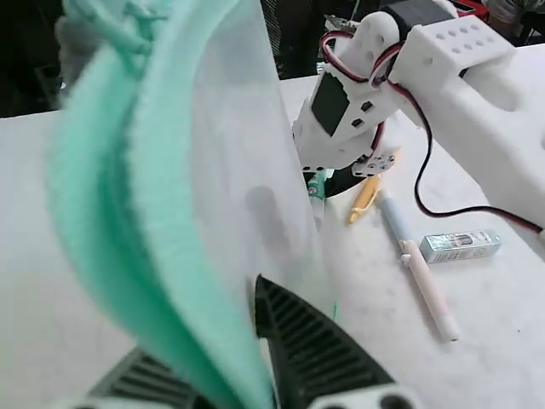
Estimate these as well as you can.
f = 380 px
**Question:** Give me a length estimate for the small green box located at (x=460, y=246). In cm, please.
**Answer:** 6.1

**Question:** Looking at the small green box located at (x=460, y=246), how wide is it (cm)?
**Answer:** 2.0

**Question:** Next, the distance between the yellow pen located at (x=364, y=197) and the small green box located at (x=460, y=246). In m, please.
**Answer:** 0.086

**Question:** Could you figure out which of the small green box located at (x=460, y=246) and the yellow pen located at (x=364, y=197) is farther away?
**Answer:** yellow pen

